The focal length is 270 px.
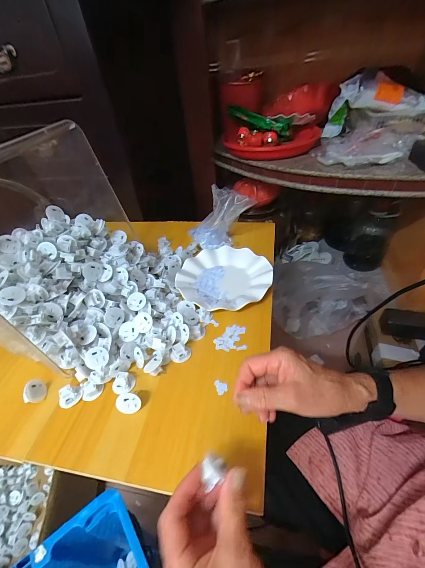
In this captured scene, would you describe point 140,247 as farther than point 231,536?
Yes

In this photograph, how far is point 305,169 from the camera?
84.0cm

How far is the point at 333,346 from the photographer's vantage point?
1.029 meters

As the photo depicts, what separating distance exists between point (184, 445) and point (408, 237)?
115.4cm

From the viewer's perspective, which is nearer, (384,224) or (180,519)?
(180,519)

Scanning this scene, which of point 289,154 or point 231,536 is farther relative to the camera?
point 289,154

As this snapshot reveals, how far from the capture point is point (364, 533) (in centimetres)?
33.0

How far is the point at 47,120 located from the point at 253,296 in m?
0.747

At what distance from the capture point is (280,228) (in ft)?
4.278

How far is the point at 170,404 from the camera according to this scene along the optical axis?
37.6cm

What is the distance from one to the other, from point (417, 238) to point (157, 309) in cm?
107.9

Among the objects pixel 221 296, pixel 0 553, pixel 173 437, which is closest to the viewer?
pixel 173 437

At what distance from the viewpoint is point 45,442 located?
351mm

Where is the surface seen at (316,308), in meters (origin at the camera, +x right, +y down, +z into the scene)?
(0.433, 0.103, 1.127)

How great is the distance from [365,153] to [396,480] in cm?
77.6

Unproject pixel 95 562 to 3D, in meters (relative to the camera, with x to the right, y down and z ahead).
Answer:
(-0.244, 0.581, 0.565)

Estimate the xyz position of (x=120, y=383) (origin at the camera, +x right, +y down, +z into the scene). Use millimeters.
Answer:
(-135, 145, 395)

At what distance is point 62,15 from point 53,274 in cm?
51.2

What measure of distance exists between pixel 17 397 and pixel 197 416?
0.276 metres

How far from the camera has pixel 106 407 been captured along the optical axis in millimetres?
381

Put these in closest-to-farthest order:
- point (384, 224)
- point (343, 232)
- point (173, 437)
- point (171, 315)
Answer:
point (173, 437) < point (171, 315) < point (384, 224) < point (343, 232)

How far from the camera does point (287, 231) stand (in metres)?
1.338

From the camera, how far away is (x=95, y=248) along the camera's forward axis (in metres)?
0.527
